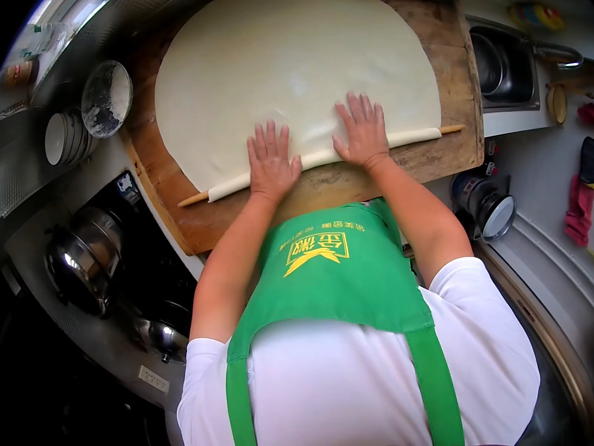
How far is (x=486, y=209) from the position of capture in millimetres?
960

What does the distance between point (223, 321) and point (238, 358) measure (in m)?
0.09

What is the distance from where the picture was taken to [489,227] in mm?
961

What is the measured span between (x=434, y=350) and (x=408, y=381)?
0.04 m

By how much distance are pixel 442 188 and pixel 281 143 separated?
59.27 inches

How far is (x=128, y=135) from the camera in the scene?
0.46 m

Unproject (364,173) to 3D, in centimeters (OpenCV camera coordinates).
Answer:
(16.7, -12.2, 54.4)

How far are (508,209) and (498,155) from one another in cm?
33.5

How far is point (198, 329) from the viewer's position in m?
0.29

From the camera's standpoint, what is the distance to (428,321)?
177 millimetres

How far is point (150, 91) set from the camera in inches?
15.40

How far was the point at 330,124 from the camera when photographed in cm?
47.0

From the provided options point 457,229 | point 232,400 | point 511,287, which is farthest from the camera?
point 511,287

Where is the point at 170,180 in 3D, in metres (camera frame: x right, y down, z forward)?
(-0.327, -0.106, 0.519)

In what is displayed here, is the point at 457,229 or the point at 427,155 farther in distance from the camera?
the point at 427,155

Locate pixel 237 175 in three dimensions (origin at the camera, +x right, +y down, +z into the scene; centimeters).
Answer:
(-14.0, -11.0, 51.5)

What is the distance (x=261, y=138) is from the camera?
1.493 feet

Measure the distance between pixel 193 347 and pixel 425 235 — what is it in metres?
0.39

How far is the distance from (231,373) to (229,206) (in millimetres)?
452

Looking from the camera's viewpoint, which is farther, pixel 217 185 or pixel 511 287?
pixel 511 287

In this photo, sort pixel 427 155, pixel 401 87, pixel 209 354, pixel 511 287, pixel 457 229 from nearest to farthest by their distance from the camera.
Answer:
pixel 209 354 → pixel 457 229 → pixel 401 87 → pixel 427 155 → pixel 511 287

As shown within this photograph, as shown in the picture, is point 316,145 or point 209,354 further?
point 316,145

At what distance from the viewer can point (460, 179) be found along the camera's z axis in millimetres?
1249
